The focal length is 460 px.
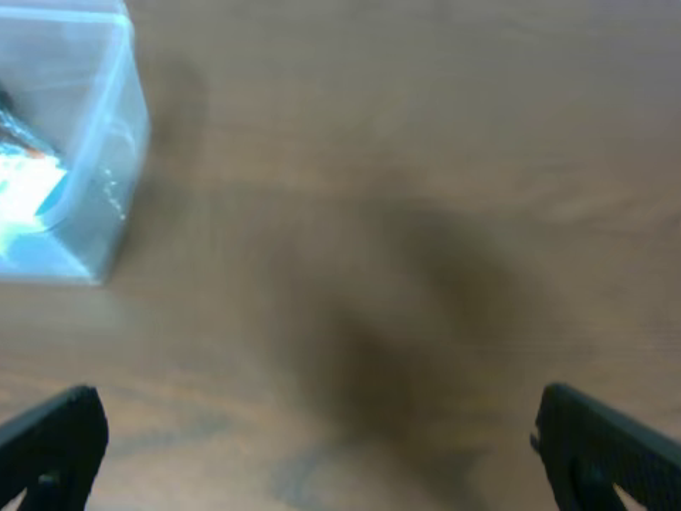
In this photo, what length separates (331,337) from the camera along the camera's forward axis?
0.310 meters

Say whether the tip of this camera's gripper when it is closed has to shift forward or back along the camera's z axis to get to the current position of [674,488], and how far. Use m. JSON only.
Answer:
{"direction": "back", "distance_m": 0.030}

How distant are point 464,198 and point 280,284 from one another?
0.165 m

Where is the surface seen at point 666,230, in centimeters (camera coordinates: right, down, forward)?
(25.7, -2.0, 37.8)

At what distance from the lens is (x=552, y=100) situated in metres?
0.442

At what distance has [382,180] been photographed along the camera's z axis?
0.378m

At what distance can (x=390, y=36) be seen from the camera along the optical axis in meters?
0.470

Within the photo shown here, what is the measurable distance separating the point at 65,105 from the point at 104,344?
0.227 meters

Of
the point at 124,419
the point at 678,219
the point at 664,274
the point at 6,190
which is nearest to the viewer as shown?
the point at 124,419

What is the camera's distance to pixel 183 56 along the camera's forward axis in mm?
432

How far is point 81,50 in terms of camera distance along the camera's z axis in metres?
0.336

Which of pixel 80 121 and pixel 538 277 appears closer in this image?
pixel 538 277

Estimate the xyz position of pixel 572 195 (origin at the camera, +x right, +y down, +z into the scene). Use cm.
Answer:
(18.9, -4.9, 38.8)

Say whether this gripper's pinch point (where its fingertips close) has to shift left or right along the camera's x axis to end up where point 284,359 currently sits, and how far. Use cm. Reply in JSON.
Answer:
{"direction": "left", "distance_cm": 3.1}

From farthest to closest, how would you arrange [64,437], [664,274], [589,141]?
[589,141]
[664,274]
[64,437]

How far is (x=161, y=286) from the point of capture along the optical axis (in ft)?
1.039

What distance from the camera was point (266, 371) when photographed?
29.5cm

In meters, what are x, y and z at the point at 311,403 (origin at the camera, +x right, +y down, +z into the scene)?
(-0.019, 0.093, 0.288)

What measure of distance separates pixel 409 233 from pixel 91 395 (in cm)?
29.1

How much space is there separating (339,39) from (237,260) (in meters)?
0.267

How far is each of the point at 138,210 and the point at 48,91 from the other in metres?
0.154

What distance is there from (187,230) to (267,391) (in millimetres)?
135

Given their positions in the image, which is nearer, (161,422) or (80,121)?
(161,422)

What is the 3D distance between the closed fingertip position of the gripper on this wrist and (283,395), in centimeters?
20.4

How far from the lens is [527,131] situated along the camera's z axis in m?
0.420

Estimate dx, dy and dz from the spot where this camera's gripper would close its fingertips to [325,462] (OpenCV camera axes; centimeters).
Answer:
(-0.3, 8.8, 17.8)

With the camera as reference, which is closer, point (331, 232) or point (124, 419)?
point (124, 419)
